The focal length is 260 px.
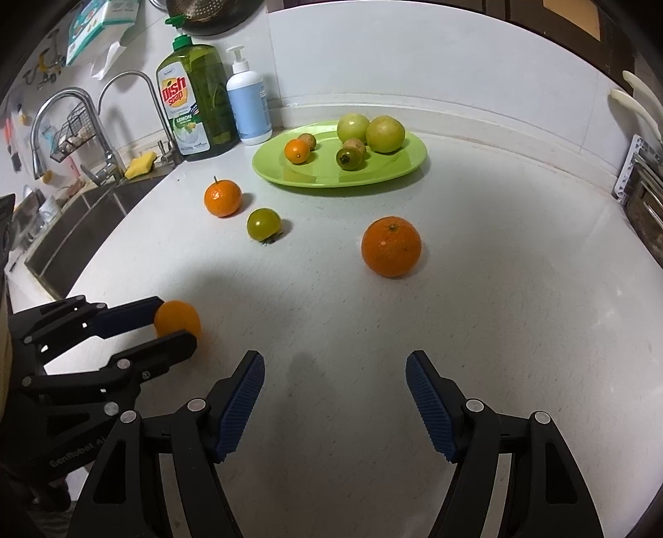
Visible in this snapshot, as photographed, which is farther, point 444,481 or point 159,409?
point 159,409

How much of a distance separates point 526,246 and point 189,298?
30.7 centimetres

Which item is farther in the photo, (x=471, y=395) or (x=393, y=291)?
(x=393, y=291)

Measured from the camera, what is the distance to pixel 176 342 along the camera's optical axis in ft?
0.39

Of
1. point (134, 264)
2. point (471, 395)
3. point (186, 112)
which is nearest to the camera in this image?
point (471, 395)

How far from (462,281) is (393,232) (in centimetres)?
6.7

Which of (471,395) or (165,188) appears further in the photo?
(165,188)

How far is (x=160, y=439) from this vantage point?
0.189ft

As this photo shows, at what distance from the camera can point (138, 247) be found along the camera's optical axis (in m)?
0.24

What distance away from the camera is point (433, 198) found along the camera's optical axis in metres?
0.24

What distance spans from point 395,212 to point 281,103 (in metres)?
0.36

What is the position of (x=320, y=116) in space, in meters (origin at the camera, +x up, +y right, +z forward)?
(0.302, -0.026, 0.388)

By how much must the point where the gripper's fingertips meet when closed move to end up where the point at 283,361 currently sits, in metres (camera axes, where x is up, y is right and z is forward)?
(-0.011, -0.033, 0.021)

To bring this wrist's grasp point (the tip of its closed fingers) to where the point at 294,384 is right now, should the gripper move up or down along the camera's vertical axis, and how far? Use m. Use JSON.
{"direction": "down", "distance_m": 0.022}

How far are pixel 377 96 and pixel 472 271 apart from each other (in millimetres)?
356

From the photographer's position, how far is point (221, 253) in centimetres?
21.4

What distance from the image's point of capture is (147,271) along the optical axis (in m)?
0.21

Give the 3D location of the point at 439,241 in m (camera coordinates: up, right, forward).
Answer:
(0.036, 0.088, 0.202)

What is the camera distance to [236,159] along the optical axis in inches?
13.76

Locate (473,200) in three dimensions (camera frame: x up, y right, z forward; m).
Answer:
(0.090, 0.149, 0.237)

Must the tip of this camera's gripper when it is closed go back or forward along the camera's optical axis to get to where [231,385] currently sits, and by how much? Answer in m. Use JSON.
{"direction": "back", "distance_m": 0.041}

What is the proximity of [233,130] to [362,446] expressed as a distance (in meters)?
0.49

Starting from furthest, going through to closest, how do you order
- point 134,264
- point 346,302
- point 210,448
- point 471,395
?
point 134,264, point 346,302, point 471,395, point 210,448

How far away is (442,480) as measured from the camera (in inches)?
3.85

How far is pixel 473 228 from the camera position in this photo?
210mm

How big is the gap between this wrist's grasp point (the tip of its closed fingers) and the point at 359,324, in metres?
0.04

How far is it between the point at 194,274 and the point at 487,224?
0.28 metres
